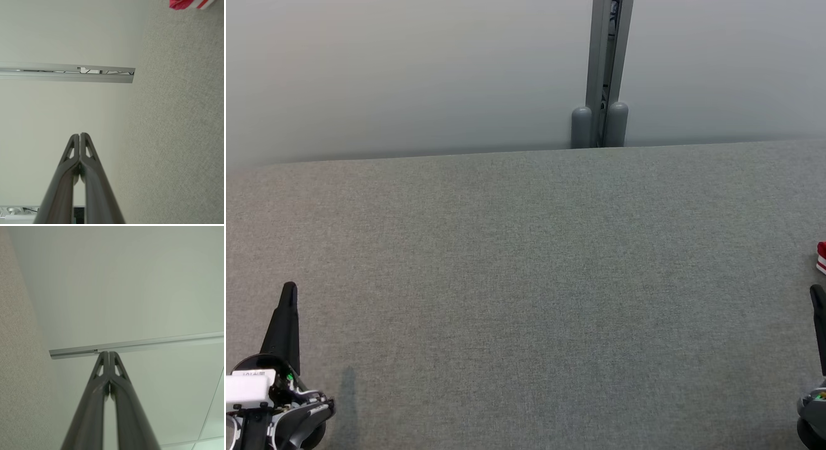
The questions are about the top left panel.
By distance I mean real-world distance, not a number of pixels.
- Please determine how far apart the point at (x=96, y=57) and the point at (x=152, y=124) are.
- 465 millimeters
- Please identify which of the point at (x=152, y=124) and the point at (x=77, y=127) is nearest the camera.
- the point at (x=152, y=124)
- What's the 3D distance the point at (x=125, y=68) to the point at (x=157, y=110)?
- 477 millimeters
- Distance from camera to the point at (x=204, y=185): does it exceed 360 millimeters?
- no
